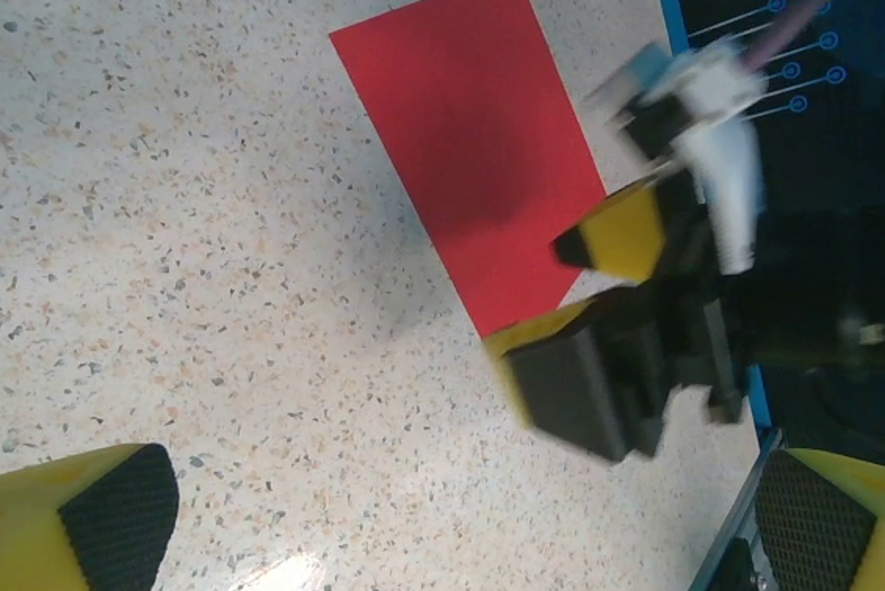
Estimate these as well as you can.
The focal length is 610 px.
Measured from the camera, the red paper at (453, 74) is 33.9 centimeters away.
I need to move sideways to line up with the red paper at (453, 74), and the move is 0.8 centimeters left.
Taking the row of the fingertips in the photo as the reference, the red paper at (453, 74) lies above it.
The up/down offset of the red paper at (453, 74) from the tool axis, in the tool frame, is 0.7 centimeters up.
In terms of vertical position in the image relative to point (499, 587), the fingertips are further up.
